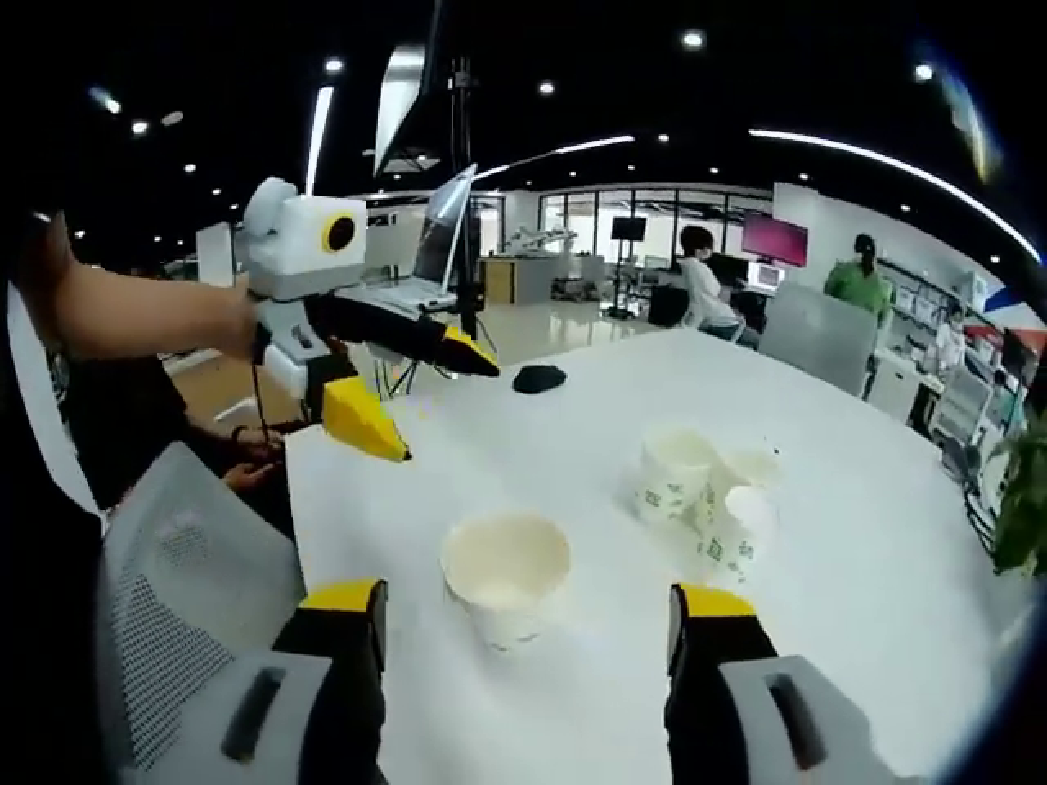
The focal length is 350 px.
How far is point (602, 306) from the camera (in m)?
5.055
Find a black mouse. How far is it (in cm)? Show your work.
Pixel: (532, 380)
Edge pixels: (514, 379), (565, 379)
Size in pixels = 565 - 514 = 51 px
Physical size ~ 9.1 cm
Depth = focal length * physical size / size in pixels = 350 * 9.1 / 51 = 62.5 cm
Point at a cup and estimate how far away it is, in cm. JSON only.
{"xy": [507, 563], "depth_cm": 19.4}
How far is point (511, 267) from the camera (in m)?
4.694
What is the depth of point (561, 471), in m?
0.404
